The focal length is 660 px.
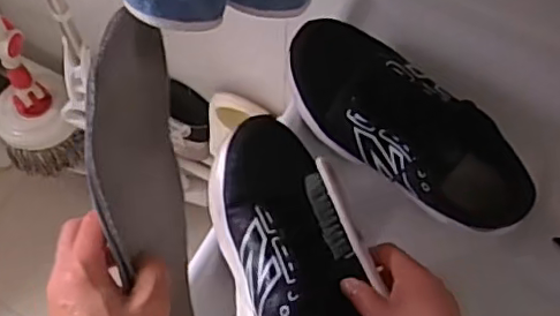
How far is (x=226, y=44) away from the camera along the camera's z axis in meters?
1.06

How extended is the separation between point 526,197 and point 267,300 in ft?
0.82

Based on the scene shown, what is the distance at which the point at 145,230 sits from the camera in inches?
17.86

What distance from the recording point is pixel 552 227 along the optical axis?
67.1cm

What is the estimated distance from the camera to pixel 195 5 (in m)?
0.39

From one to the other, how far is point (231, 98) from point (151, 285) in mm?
715

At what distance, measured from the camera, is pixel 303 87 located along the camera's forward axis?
0.63m

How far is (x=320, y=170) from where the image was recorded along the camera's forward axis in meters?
0.54

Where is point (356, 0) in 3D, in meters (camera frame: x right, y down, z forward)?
(0.078, -0.159, 0.669)

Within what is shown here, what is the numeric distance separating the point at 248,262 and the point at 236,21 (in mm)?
574

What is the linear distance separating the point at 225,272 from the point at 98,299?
0.709 ft

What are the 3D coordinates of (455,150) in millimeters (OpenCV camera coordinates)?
(156, -6, 582)

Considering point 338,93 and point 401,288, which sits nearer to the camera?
point 401,288

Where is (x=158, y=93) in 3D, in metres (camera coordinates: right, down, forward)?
(-0.085, -0.045, 0.466)

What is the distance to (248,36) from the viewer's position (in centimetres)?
103.5

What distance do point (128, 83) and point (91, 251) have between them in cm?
11.3

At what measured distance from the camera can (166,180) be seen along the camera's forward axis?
0.47 metres

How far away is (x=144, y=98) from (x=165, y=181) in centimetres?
6.1

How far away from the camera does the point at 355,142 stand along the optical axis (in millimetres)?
619
